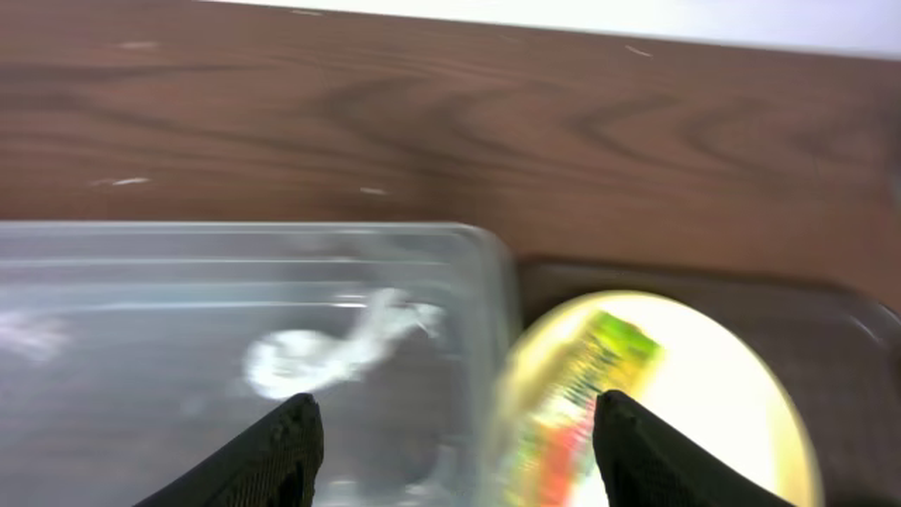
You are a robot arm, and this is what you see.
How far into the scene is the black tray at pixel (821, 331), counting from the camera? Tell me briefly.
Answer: The black tray at pixel (821, 331) sits about 314 mm away.
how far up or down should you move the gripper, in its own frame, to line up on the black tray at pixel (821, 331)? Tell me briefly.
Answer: Move 114 mm down.
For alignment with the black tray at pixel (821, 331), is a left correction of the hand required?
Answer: No.
